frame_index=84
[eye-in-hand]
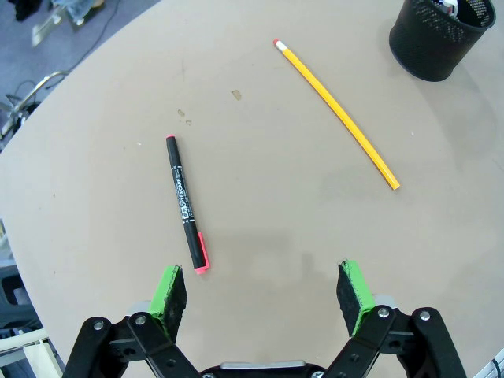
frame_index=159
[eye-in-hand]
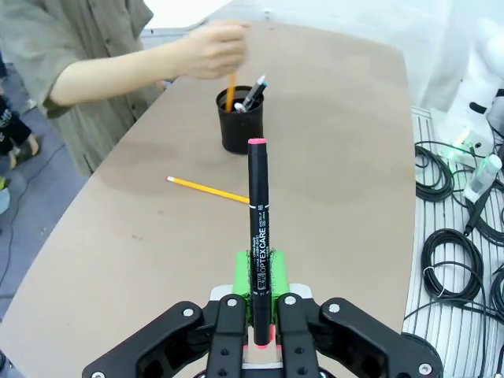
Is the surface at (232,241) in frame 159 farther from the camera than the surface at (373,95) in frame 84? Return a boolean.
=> true
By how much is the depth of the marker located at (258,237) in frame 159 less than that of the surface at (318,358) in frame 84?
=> 10.6 cm
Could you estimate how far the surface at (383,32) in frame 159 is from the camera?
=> approximately 146.6 cm
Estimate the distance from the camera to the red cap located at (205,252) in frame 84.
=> approximately 25.2 cm
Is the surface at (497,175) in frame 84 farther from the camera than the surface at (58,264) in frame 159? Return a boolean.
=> false
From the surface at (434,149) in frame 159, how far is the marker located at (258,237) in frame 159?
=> approximately 80.3 cm
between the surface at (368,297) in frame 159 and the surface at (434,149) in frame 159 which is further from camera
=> the surface at (434,149) in frame 159
